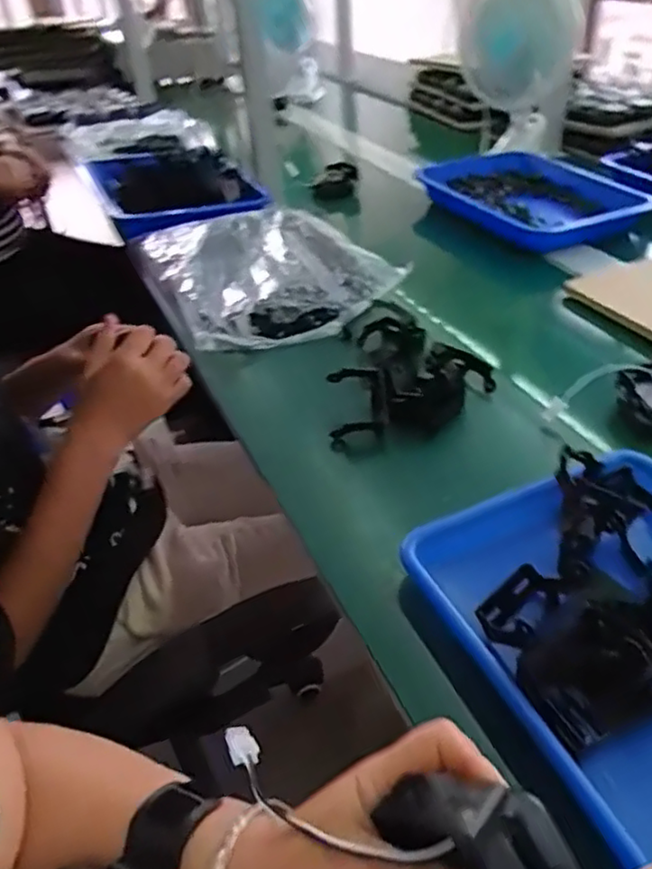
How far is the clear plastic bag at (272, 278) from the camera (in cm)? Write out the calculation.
Edge pixels: (173, 315), (407, 267)
Physical size ≈ 32.9 cm
Size in pixels = √((407 - 173)² + (315 - 267)²) = 239 px
Focal length ≈ 640 px
Distance = focal length · physical size / size in pixels = 640 · 32.9 / 239 = 88.1 cm
